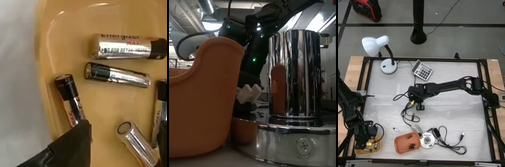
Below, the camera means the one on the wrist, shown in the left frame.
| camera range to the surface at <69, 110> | 12.7 cm |
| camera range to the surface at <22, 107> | 12.5 cm |
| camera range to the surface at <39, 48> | 11.8 cm |
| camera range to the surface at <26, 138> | 12.8 cm |
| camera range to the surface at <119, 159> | 15.4 cm |
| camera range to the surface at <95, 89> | 13.9 cm |
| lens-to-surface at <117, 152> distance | 15.3 cm |
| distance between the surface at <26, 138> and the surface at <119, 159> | 6.9 cm |
